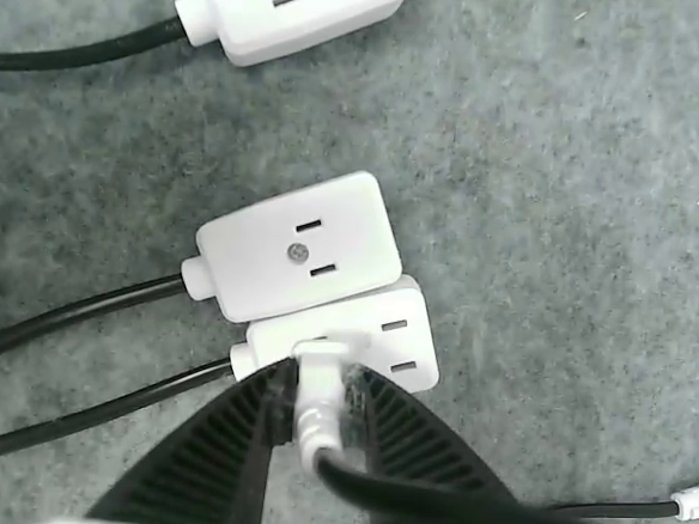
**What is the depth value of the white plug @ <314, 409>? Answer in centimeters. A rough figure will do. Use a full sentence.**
The z-distance from the camera to the white plug @ <314, 409> is 11 centimetres.

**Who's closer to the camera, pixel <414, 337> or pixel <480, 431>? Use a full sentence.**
Comparing how far pixel <414, 337> and pixel <480, 431> are from the camera, the nearer is pixel <414, 337>.

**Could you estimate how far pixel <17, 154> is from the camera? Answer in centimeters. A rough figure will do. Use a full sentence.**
The z-distance from the camera to pixel <17, 154> is 14 centimetres.

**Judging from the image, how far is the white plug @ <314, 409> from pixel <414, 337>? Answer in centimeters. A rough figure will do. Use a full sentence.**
A string stretched from the white plug @ <314, 409> to pixel <414, 337> would measure 4 centimetres.

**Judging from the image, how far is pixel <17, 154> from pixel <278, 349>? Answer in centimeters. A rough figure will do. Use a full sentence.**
The 3D distance between pixel <17, 154> and pixel <278, 349> comes to 8 centimetres.

